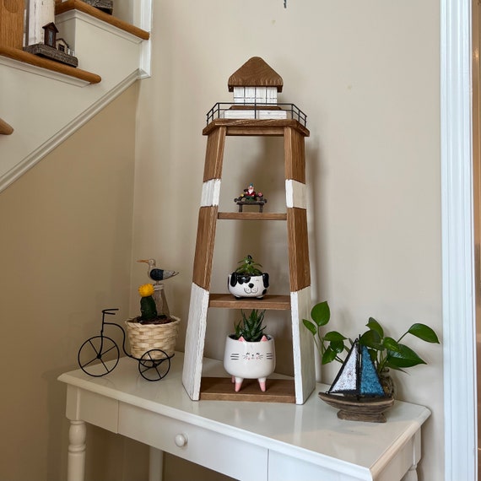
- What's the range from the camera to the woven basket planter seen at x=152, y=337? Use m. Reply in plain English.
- Approximately 1.62 m.
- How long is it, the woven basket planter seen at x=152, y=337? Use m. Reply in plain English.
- It measures roughly 0.11 m.
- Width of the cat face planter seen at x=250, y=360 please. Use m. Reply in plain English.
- That'd be about 0.11 m.
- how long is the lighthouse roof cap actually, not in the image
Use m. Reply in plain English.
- Roughly 0.11 m.
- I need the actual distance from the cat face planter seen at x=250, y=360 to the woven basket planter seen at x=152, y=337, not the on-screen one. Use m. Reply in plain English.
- Roughly 0.26 m in a straight line.
